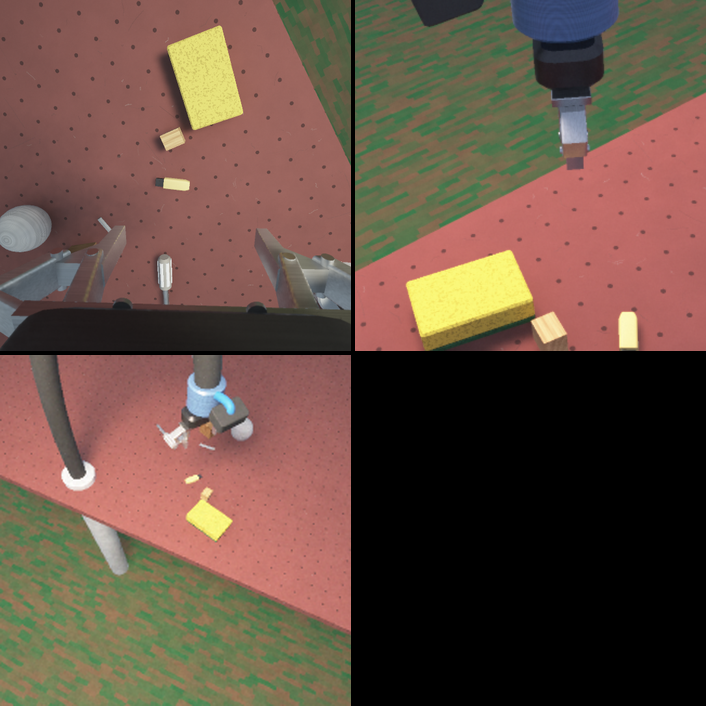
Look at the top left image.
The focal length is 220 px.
Quick sanity check: is the USB stick closer than 0.3 metres to the end effector tips?

Yes

To get the tool pointing straight at the sponge located at (205, 78), which way do I go and by how much in m?

right: 0.017 and up: 0.102

Which direction and how far sideways to align the fingertips with the block located at (172, 138) in m?

left: 0.024

Would the jaws have to travel up or down in the wrist-cam image to be aimed directly at the block located at (172, 138)?

up

Relative to the gripper's current aim, how far over and up or down is the screwdriver located at (164, 275) in m?

left: 0.040 and down: 0.184

